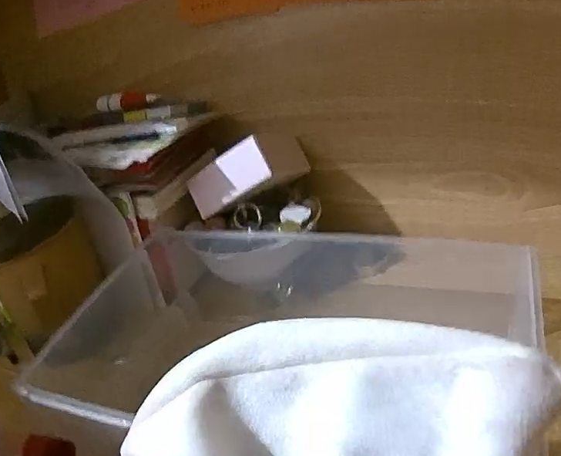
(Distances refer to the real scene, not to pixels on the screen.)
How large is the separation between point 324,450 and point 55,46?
49.0 centimetres

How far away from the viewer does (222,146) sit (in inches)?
16.52

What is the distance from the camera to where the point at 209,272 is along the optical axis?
0.35 m

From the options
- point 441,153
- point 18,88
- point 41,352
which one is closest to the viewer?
point 41,352

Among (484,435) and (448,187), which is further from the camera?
(448,187)

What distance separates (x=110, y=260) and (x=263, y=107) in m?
0.18

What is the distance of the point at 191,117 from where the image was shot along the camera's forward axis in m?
0.37

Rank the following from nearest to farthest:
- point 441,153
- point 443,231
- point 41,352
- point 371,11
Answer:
point 41,352
point 371,11
point 441,153
point 443,231

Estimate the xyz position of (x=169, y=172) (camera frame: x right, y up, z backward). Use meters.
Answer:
(-0.083, 0.043, -0.352)

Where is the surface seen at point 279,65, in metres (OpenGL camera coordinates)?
(-0.003, 0.132, -0.370)

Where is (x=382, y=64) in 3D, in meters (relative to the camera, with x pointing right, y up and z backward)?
(0.072, 0.125, -0.338)

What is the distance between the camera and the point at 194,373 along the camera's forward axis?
99mm

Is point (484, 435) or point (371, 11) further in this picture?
point (371, 11)

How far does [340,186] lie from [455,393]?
1.074ft

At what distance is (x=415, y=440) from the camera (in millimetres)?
79

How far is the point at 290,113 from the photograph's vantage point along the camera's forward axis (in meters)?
0.39

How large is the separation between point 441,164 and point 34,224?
1.016ft

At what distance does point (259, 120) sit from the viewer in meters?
0.40

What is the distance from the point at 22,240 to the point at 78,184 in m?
0.06

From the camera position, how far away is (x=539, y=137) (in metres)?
0.32

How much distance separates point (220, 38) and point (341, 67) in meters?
0.10

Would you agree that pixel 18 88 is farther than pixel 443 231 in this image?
Yes

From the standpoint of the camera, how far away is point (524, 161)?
32.8cm
